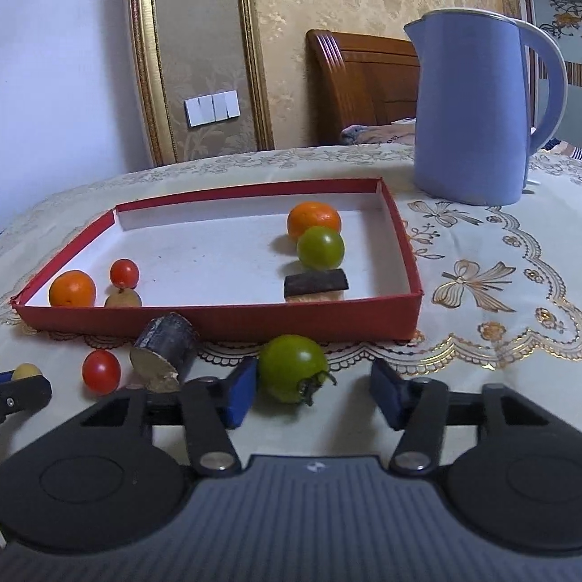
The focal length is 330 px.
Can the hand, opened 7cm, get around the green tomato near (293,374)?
Yes.
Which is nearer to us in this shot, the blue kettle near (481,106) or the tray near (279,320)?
The tray.
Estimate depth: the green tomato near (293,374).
14.5cm.
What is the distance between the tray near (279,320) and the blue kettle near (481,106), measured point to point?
31.2cm.
